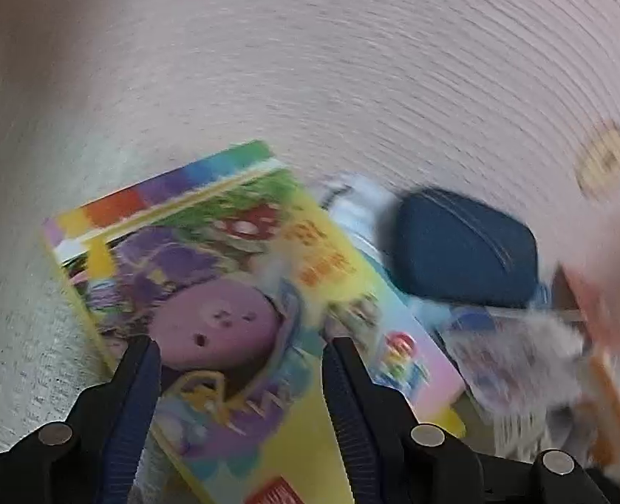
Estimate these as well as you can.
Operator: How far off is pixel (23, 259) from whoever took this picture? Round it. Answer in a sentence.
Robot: Pixel (23, 259) sits 8 inches from the camera.
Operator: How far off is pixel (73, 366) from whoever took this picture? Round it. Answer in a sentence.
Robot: Pixel (73, 366) sits 7 inches from the camera.
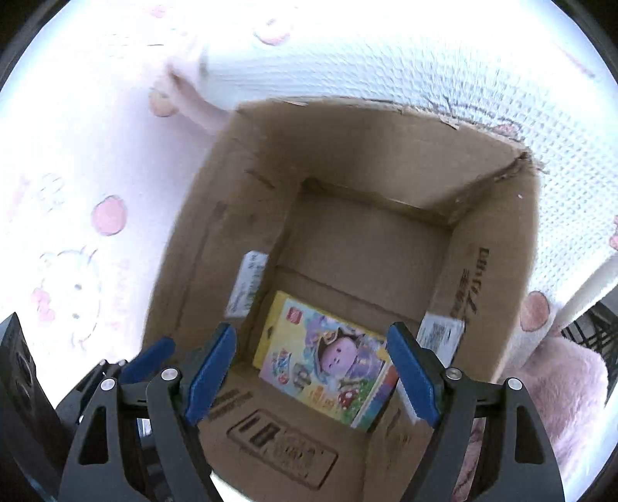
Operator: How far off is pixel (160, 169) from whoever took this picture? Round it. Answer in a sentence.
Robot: Pixel (160, 169) sits 12 inches from the camera.
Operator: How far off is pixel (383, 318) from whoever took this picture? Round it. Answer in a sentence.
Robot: Pixel (383, 318) sits 11 inches from the camera.
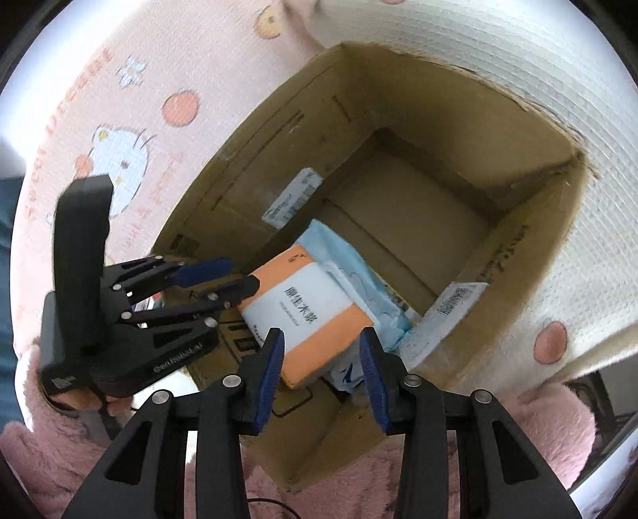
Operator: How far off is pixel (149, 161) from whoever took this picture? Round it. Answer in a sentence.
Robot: Pixel (149, 161) sits 15 inches from the camera.
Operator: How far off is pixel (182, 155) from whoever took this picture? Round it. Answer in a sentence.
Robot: Pixel (182, 155) sits 16 inches from the camera.
